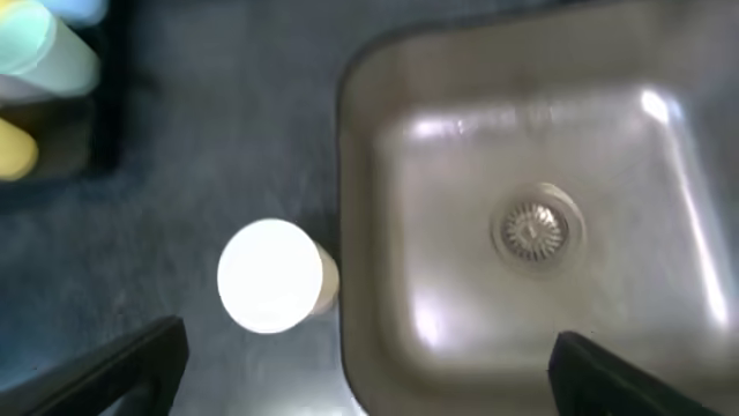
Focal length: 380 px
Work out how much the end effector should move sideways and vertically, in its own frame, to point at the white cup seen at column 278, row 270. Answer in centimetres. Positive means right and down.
(-6.2, 7.9)

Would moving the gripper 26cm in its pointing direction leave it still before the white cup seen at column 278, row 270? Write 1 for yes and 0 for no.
0

